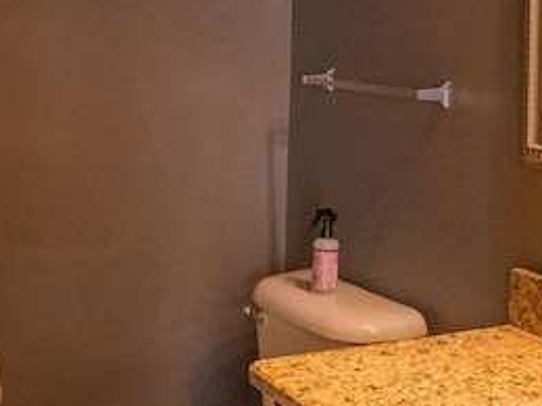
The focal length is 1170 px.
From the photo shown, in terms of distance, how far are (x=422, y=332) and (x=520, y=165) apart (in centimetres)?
45

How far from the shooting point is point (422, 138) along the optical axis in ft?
8.04

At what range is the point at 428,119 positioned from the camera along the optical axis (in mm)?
2424

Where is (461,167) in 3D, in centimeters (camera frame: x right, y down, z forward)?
(38, -7, 233)

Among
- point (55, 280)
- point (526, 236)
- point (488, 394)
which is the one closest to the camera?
point (488, 394)

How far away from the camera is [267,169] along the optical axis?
3.02 m

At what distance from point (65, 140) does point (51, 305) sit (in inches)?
15.7

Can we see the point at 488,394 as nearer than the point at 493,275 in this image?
Yes

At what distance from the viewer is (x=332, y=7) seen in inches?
110

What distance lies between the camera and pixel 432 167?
7.97 feet

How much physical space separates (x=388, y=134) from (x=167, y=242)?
0.68 metres

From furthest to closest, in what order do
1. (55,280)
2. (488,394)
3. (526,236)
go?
(55,280) → (526,236) → (488,394)

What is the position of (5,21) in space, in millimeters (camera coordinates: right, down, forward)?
(-615, -419, 2685)

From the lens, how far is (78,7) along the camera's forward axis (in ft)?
9.04

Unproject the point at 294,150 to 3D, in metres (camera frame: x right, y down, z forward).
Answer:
(0.06, -0.13, 3.00)

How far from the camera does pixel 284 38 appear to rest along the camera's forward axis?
2.99 m

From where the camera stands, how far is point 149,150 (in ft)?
9.44

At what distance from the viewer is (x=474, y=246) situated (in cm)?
231

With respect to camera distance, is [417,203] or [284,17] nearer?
[417,203]

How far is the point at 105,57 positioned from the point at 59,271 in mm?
529

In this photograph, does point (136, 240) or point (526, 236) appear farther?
point (136, 240)

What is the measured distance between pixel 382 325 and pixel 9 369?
3.14ft

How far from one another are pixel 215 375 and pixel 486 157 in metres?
1.12
